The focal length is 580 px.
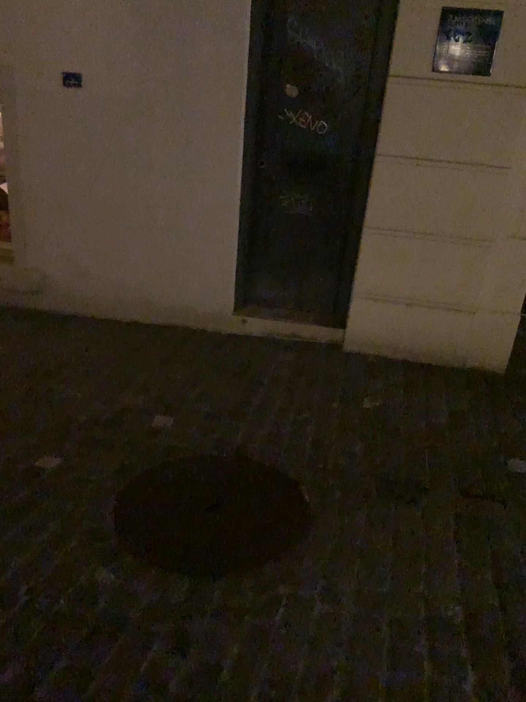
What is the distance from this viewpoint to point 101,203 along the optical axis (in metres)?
3.49

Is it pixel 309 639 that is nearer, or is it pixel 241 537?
pixel 309 639

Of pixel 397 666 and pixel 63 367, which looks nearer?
pixel 397 666

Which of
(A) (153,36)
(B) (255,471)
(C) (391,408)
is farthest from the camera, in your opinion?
(A) (153,36)

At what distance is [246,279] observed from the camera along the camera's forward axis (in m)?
3.68

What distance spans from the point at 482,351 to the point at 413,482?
131 centimetres

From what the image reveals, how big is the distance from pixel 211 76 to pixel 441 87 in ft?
3.89

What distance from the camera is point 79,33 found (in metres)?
3.15

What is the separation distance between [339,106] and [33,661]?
9.69 feet

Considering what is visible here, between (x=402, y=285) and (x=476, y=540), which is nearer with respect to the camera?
(x=476, y=540)

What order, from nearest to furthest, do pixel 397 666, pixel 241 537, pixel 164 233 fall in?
pixel 397 666, pixel 241 537, pixel 164 233

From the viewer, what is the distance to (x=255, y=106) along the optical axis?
3316mm

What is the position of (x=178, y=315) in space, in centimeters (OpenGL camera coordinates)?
(-53, 18, -366)

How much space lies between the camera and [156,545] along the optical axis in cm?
191

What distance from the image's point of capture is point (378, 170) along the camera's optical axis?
10.1 feet

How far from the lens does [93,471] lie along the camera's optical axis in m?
2.28

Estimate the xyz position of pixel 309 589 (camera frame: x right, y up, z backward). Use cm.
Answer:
(14, -74, -176)

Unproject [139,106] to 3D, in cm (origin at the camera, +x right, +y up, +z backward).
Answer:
(-68, 131, -323)

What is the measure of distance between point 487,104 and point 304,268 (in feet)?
4.45

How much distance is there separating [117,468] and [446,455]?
1.39 m

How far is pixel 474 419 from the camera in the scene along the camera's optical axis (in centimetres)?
283

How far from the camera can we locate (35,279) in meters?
3.78

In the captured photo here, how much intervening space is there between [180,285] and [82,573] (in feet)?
6.96
